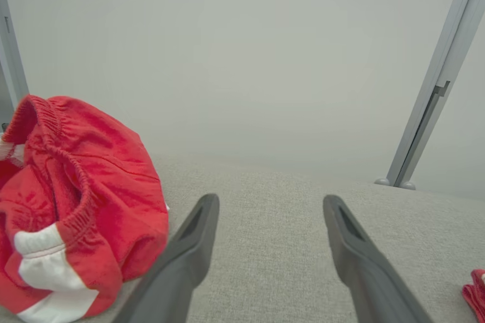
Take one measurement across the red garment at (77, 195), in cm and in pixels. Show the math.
Real span ≈ 16.4 cm
Edges: (2, 305), (125, 127)
Apparent span = √((125 - 2)² + (305 - 127)²) = 216 px
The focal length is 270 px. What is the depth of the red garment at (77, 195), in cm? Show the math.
Distance from the camera = focal length × real span / apparent span = 270 × 16.4 / 216 = 20.5 cm
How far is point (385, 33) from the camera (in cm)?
56.1
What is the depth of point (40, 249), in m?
0.15
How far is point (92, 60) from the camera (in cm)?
64.2
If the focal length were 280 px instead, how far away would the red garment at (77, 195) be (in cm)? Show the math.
Distance from the camera = focal length × real span / apparent span = 280 × 16.4 / 216 = 21.3 cm
